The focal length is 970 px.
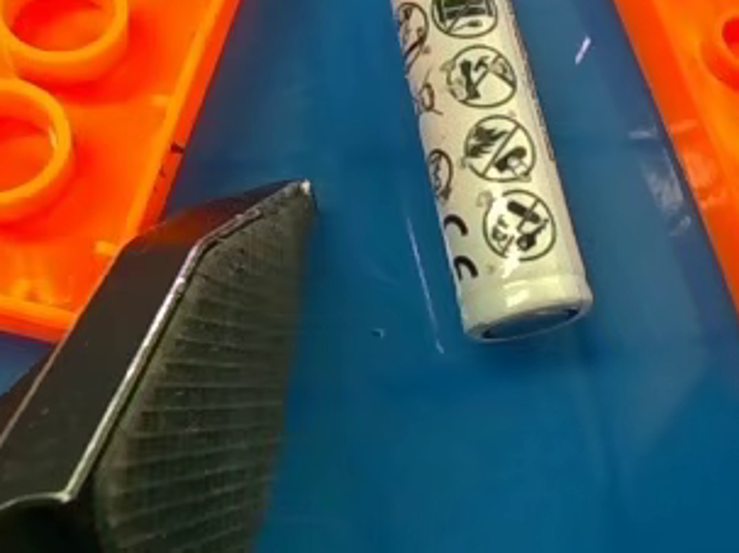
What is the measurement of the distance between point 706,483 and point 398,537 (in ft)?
0.112

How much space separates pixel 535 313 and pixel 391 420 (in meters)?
0.019

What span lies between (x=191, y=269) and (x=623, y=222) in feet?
0.192

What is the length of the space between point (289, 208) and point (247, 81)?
32mm

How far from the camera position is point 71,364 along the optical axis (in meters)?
0.067

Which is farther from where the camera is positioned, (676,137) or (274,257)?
(676,137)

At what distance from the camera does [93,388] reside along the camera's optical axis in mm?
64

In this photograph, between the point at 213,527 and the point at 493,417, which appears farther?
the point at 493,417

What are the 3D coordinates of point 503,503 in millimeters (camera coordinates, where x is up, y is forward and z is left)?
(-23, 101, -14)

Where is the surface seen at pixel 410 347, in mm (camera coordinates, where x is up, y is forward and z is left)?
(-7, 105, -5)

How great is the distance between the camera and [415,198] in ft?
0.362

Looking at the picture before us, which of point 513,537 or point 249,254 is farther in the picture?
point 513,537

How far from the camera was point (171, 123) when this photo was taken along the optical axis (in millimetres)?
94

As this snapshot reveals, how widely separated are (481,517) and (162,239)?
4.5 cm

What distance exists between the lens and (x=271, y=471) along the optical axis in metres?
0.096

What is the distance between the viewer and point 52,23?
3.96 inches

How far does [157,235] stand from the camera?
3.04 inches

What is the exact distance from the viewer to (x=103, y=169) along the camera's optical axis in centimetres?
9.6

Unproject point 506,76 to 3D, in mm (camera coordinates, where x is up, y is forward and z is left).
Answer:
(22, 103, -15)

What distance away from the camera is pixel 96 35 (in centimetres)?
10.2

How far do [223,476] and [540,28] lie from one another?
0.073m
